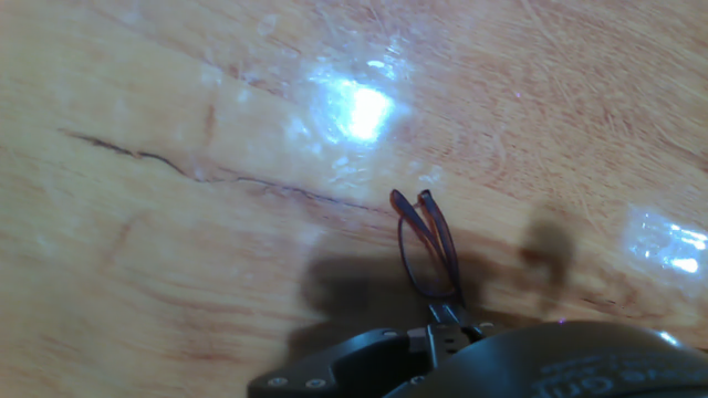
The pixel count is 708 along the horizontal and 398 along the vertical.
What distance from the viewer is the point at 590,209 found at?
10.40 inches

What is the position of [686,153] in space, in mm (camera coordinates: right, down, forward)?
(172, -25, 265)

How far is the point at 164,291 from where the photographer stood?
25.6cm

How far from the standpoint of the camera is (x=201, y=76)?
9.96 inches

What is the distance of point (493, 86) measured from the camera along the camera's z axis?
10.22 inches

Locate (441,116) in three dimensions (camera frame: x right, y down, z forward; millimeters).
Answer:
(42, -44, 259)

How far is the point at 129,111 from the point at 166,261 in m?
0.08

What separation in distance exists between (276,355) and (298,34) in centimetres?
16.5

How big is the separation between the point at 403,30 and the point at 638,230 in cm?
16.2

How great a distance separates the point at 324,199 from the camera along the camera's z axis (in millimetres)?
258

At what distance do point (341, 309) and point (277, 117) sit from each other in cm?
10.4

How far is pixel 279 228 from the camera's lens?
0.845 feet

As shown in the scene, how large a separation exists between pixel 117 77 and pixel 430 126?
15.9 cm

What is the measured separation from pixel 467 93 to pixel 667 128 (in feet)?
0.35

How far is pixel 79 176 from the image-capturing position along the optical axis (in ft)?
0.83

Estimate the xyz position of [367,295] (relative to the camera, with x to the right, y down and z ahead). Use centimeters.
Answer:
(0.4, 4.9, 26.1)

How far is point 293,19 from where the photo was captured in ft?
0.83

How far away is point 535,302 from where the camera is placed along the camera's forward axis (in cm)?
26.5
